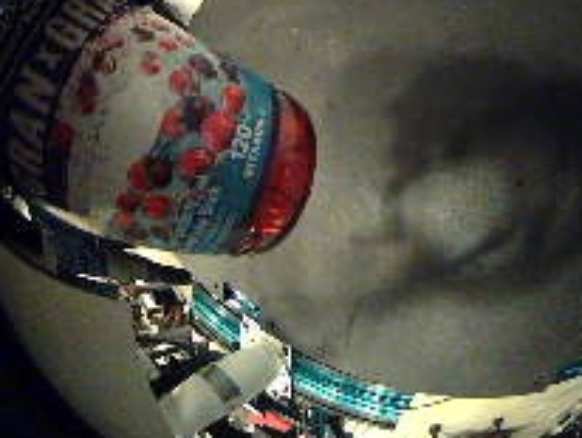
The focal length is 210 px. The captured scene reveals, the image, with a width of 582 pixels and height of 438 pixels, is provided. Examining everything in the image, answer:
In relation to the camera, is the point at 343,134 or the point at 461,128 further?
the point at 343,134

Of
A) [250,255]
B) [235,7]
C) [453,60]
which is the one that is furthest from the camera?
[235,7]

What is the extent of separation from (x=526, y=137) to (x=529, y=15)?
16.5cm

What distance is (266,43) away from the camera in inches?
12.19

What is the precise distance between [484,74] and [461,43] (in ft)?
0.157

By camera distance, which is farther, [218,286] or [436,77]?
[218,286]

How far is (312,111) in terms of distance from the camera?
0.255 meters

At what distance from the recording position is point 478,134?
141 mm

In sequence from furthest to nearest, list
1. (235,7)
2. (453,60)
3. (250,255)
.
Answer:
(235,7) → (250,255) → (453,60)

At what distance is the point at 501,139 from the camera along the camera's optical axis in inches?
5.02

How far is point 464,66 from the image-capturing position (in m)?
0.133

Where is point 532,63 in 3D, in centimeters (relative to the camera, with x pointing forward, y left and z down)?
(8.2, -24.1, -13.4)

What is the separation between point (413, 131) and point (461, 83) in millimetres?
76

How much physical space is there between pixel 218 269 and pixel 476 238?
0.374m

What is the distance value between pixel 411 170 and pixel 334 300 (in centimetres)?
17.2

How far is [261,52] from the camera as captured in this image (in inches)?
12.47

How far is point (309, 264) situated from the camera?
272 mm

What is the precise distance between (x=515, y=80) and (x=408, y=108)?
0.125 metres

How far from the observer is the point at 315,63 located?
0.248 m

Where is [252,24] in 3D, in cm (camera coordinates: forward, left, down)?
(34.0, 11.3, -39.7)

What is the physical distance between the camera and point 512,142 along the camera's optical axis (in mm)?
120

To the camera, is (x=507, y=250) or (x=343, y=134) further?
(x=343, y=134)

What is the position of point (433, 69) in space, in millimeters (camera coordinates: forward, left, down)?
(155, -150, -153)
